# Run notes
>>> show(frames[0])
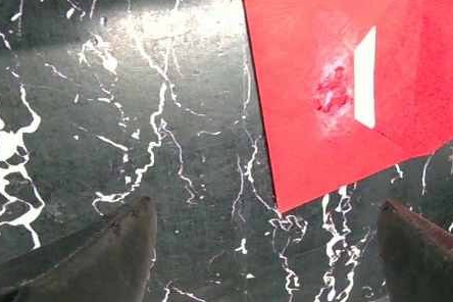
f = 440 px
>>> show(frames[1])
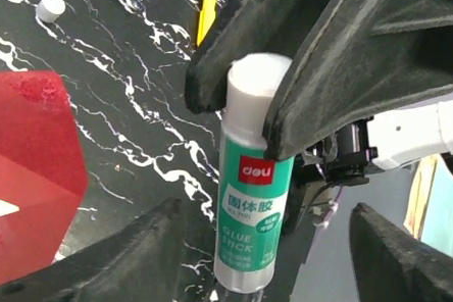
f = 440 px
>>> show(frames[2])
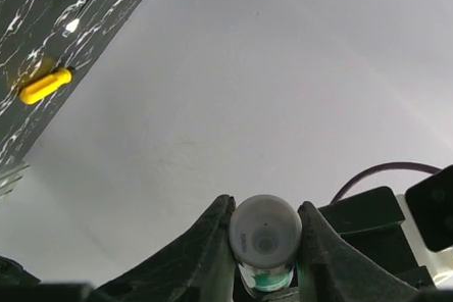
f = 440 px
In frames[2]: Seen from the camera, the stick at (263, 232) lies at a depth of 0.119 m.
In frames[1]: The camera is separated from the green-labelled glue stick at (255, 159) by 0.106 m.
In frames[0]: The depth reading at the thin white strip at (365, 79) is 0.273 m.
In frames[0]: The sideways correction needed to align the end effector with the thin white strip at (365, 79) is 0.061 m to the right.
